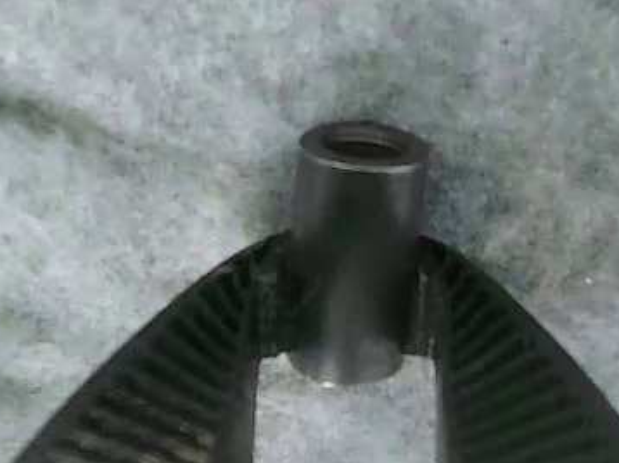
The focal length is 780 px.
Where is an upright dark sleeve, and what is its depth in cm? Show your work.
Location: (357, 221)
Endpoints: (344, 383), (365, 122)
Apparent span = sqrt((365 - 344)^2 + (383 - 122)^2) = 262 px
Real span: about 3.9 cm
Depth = focal length * real span / apparent span = 780 * 3.9 / 262 = 11.6 cm
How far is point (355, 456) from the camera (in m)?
0.143
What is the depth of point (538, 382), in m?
0.096
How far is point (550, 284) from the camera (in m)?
0.130
